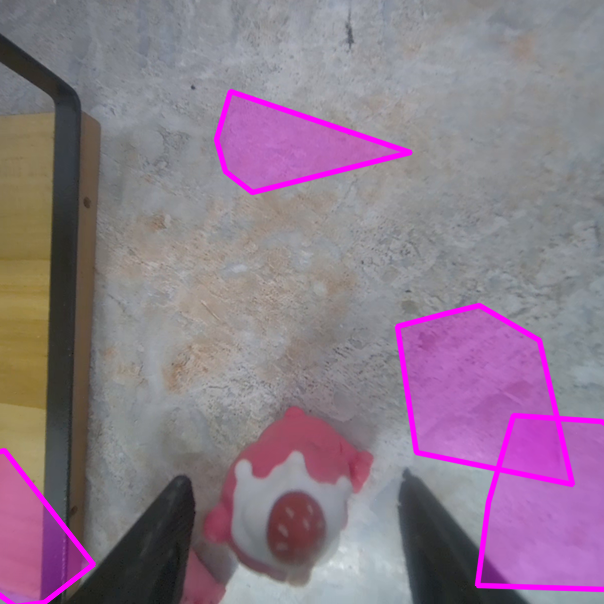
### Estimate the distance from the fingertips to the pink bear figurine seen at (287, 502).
Approx. 0.8 inches

